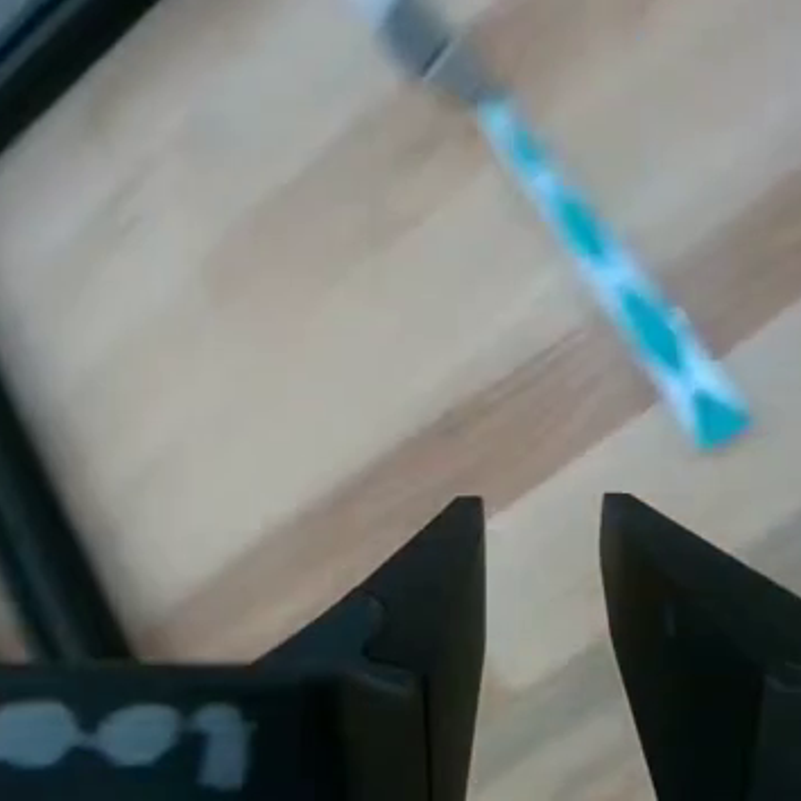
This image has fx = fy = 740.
Depth-wise, along the approach, the knife at <569, 222> lies in front of the fingers by twelve centimetres.
To center the knife at <569, 222> on the tool axis, the gripper moves one centimetre to the right and three centimetres up.
